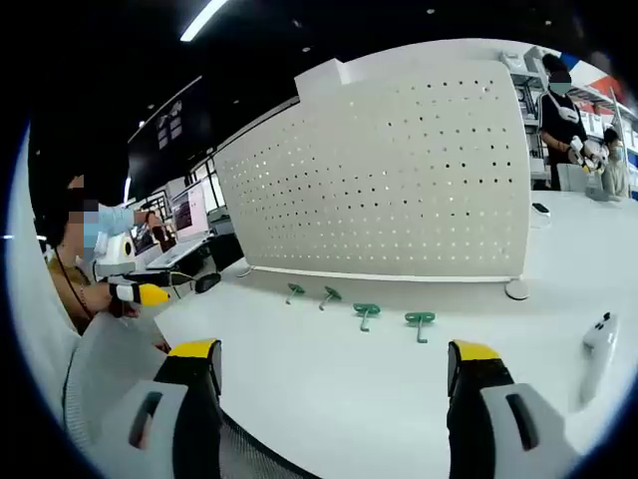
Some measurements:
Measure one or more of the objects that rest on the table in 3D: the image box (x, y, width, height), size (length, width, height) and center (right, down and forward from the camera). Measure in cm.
green hook: [405, 311, 31, 32], [4.3, 4.2, 1.7], [13.6, 12.1, 24.6] cm

